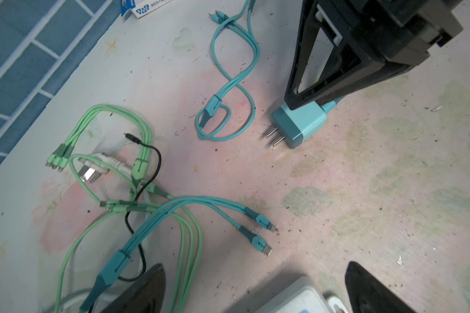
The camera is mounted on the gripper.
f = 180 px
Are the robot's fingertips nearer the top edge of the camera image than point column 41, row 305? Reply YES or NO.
YES
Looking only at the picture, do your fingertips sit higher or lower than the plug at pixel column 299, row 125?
lower
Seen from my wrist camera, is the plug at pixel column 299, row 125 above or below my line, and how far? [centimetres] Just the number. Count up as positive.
4
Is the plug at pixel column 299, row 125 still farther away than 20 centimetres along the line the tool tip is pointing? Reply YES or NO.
NO
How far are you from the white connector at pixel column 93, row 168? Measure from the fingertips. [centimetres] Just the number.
25
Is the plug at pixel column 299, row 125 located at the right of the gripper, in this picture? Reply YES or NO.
YES
